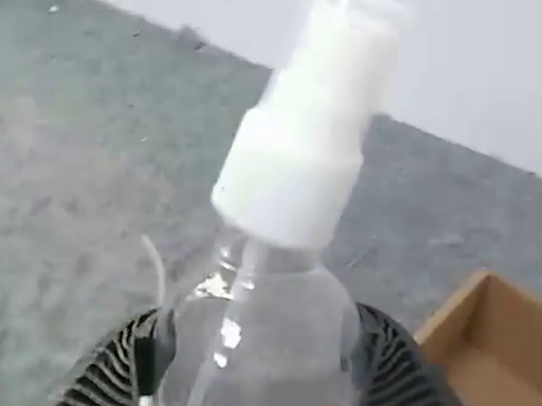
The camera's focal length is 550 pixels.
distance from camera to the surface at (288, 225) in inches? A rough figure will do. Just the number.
3
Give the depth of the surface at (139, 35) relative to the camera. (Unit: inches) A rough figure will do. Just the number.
22
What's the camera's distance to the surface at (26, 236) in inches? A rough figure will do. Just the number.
13
